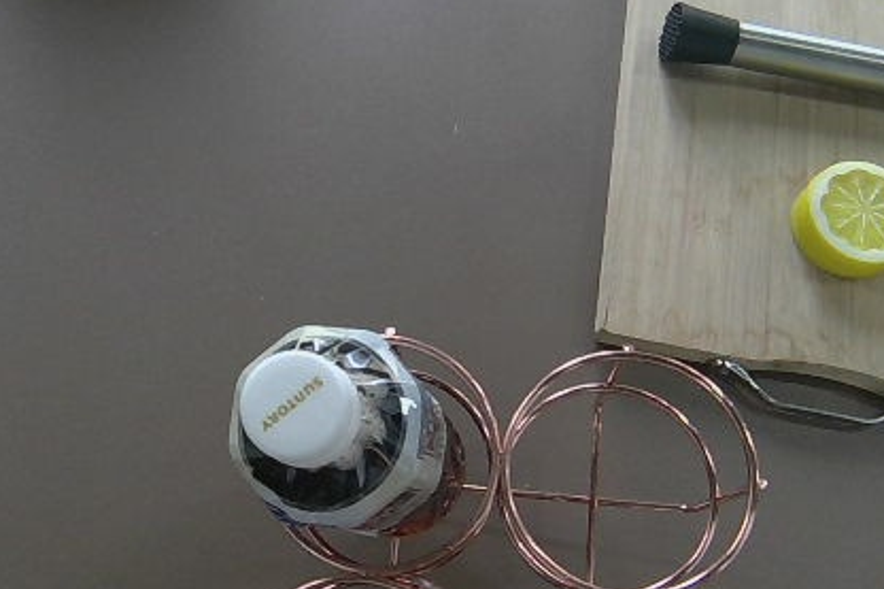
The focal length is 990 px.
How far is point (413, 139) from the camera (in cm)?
55.0
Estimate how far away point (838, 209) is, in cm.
51.3
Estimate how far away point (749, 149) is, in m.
0.55
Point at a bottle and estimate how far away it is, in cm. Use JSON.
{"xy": [338, 436], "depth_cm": 30.6}
